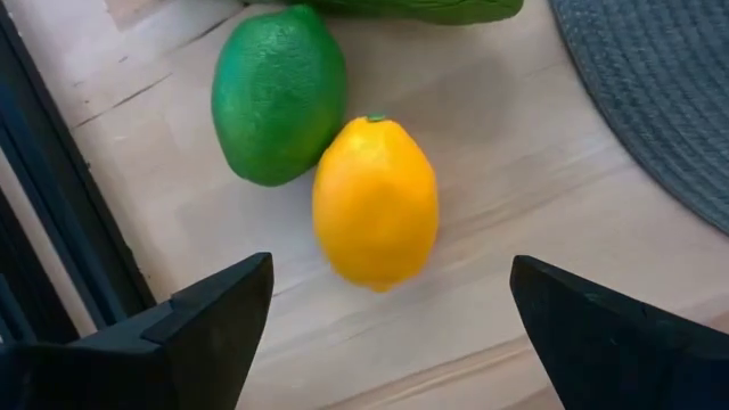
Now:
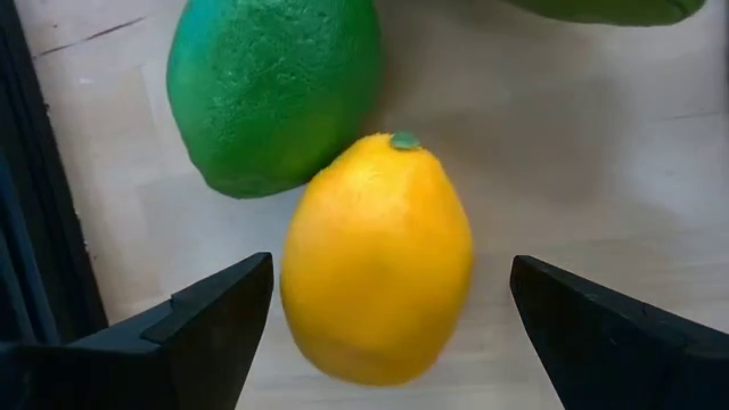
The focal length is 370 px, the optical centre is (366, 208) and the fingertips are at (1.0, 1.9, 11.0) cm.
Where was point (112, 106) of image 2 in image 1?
[145, 152]
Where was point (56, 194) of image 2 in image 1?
[111, 232]
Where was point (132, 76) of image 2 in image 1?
[159, 124]
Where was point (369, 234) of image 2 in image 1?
[369, 173]
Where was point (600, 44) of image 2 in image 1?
[482, 36]
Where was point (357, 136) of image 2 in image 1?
[344, 123]
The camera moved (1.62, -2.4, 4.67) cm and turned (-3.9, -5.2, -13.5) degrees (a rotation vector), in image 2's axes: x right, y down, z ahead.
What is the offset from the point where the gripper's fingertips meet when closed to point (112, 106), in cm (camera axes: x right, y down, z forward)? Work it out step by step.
Same point in image 1: (145, 152)
Lens distortion: small
Without the rotation = (145, 152) rotated by (3.9, 5.2, 13.5) degrees = (206, 84)
Disparity in x = 206 - 112 = 94 px
Pixels from centre = 206 - 366 = -160 px
Depth = (focal length * move right - pixels from centre * move ahead) / disparity = (370 * 1.62 - (-160) * 4.67) / 94 = (599.4 - (-747.2)) / 94 = 1346.6 / 94 = 14.3 cm
Right of the camera = (x - centre x) * depth / focal length = (112 - 366) * 14.3 / 370 = -9.8 cm
Down from the camera = (y - centre y) * depth / focal length = (106 - 208) * 14.3 / 370 = -3.9 cm
Offset = (right, down, depth) - fingertips = (-9.8, -3.9, 14.3) - (1.0, 1.9, 11.0) = (-10.8, -5.8, 3.3) cm
Between the fingers? no
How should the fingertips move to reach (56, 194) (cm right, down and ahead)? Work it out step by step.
Same point in image 1: (111, 232)
Lens distortion: small
Without the rotation = (111, 232) rotated by (3.9, 5.2, 13.5) degrees = (161, 153)
Disparity in x = 161 - 56 = 105 px
Pixels from centre = 161 - 366 = -205 px
Depth = (focal length * move right - pixels from centre * move ahead) / disparity = (370 * 1.62 - (-205) * 4.67) / 105 = (599.4 - (-957.35)) / 105 = 1556.75 / 105 = 14.8 cm
Right of the camera ~ -12.6 cm
Down from the camera ~ -0.6 cm
Offset = (right, down, depth) - fingertips = (-12.6, -0.6, 14.8) - (1.0, 1.9, 11.0) = (-13.6, -2.5, 3.8) cm
Between the fingers? no
